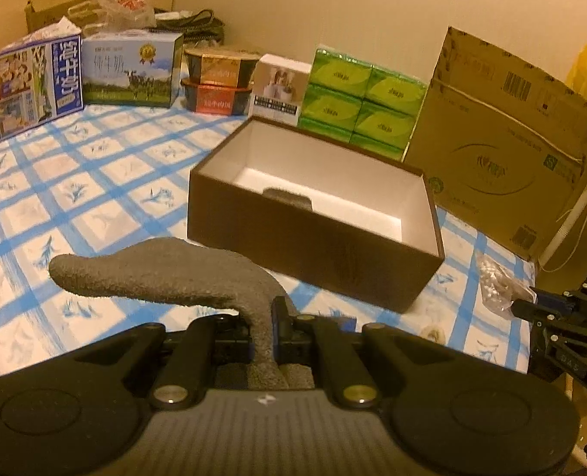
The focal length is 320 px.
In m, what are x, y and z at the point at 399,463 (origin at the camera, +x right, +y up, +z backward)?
(0.019, -0.038, -0.042)

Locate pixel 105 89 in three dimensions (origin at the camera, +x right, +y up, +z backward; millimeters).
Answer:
(-513, 410, -710)

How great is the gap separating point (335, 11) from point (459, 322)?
3.915ft

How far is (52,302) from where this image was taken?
0.311 m

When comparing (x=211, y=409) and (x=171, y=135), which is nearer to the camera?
(x=211, y=409)

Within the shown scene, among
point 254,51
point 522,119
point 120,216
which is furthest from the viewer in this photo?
point 254,51

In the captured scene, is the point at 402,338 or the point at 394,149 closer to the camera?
the point at 402,338

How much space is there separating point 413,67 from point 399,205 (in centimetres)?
74.7

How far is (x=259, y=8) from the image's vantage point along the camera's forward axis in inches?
47.06

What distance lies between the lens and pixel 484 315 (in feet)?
1.557

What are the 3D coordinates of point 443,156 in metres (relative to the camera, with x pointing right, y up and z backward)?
(0.338, 0.176, -0.648)

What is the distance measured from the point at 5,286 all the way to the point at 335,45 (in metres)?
1.316

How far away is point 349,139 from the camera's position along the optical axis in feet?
2.355

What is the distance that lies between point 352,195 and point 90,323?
498mm

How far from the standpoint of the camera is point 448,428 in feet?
0.159

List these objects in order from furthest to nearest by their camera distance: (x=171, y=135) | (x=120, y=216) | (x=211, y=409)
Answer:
(x=171, y=135) > (x=120, y=216) > (x=211, y=409)

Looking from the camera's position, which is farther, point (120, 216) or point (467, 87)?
point (467, 87)

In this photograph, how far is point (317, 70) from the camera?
644 millimetres

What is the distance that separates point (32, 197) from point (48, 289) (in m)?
0.221

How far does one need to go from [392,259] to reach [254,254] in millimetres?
183

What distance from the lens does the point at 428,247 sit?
16.91 inches

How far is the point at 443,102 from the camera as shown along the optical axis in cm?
58.8

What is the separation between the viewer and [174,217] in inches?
18.82
